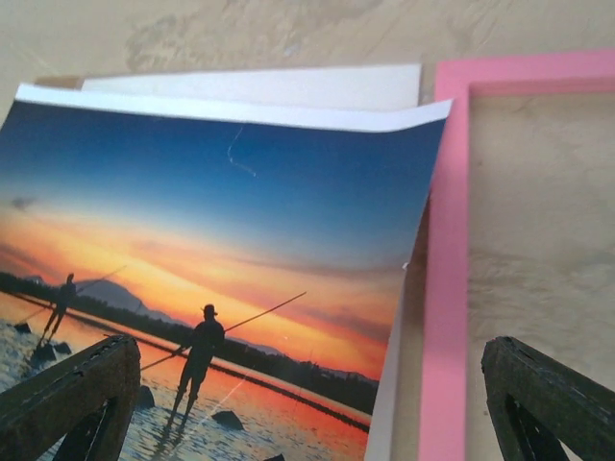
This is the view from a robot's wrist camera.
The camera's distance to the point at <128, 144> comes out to 0.308 m.
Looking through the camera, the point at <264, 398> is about 0.211 m away.
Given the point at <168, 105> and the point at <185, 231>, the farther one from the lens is the point at <168, 105>.
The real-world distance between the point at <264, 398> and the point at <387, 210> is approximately 0.132 m.
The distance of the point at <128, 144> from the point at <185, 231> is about 0.105 m.
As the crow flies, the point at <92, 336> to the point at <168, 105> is 0.189 m.
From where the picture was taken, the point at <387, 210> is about 0.236 m away.
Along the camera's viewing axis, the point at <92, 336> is 0.250 m out.
